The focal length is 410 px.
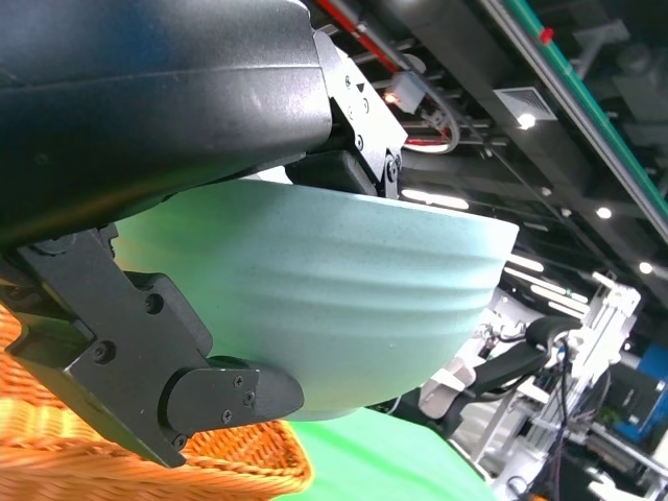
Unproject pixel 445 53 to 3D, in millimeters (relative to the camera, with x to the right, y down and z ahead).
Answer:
(913, -1725, 3544)

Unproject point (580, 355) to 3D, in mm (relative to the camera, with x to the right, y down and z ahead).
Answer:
(1327, 577, 2234)

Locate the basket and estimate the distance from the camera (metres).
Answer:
(126, 471), 0.196 metres

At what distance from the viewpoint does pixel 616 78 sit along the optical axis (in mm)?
3103

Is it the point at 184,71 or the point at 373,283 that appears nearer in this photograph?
the point at 184,71

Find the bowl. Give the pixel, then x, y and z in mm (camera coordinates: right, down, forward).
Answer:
(334, 293), at (-2, 15, 145)

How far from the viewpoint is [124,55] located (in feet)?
0.239

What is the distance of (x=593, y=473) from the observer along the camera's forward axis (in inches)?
96.30

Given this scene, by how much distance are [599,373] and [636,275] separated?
4259 millimetres

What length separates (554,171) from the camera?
4.474 m

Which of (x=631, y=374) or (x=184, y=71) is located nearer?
(x=184, y=71)

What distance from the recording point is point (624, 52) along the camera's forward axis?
300.4 cm

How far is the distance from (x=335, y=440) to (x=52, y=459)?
0.408 metres

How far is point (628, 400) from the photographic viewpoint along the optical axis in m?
2.703

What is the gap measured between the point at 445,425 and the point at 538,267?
483.1cm

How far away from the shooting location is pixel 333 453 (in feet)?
1.668

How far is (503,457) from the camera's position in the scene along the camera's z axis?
114.19 inches

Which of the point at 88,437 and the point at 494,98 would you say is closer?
the point at 88,437

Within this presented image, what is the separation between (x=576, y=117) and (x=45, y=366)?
410.5cm
